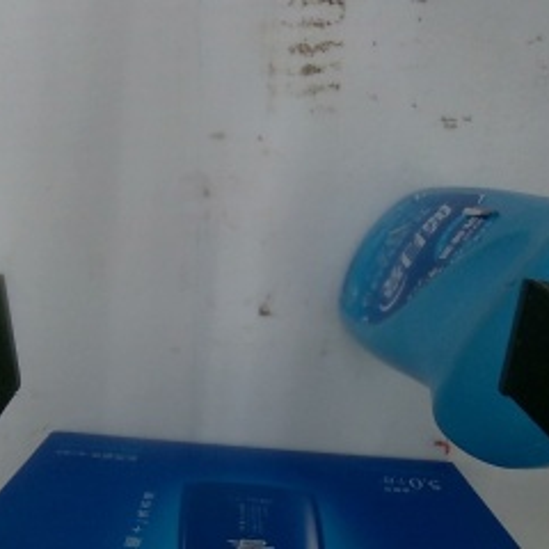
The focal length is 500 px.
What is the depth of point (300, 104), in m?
0.268
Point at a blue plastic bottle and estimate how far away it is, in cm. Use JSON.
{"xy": [458, 243], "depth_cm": 17.1}
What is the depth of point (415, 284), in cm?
18.8
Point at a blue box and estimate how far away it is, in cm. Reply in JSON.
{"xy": [115, 492], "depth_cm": 24.5}
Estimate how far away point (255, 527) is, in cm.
22.5
